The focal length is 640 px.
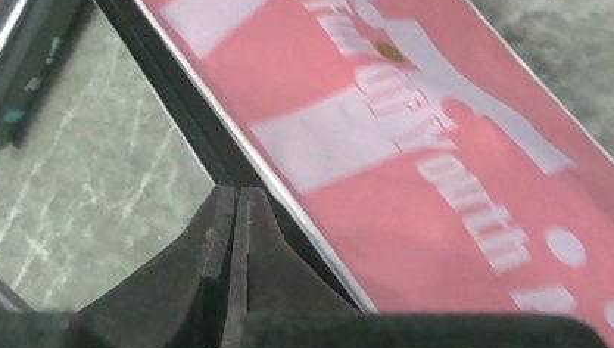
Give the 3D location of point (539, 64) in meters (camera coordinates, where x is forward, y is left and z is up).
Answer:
(0.326, -0.116, 0.056)

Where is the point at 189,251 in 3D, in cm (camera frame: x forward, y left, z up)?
(10.1, 1.9, -1.2)

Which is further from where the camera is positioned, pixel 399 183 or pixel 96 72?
pixel 96 72

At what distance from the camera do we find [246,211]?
123mm

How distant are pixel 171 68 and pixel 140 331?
0.498 feet

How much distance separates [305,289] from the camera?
87mm

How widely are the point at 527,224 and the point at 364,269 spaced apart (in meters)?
0.055

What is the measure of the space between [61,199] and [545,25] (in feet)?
1.417

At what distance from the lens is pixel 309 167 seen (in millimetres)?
189

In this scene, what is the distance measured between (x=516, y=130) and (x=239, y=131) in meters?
0.095

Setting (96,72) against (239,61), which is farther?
(96,72)

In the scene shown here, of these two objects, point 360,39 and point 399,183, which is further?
point 360,39

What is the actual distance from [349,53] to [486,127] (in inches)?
2.03

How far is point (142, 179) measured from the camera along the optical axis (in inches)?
19.80

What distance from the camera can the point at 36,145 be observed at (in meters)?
0.607

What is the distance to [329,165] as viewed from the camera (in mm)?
191

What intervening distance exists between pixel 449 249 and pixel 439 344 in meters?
0.155

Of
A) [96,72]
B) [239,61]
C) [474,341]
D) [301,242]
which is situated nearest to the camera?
[474,341]

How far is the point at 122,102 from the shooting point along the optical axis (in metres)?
0.530

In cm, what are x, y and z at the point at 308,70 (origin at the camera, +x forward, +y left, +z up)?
(21.2, 0.0, 3.5)

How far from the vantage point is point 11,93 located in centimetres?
56.3

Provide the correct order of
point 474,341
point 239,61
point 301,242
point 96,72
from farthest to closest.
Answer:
point 96,72
point 239,61
point 301,242
point 474,341

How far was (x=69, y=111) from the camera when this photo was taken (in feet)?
1.894
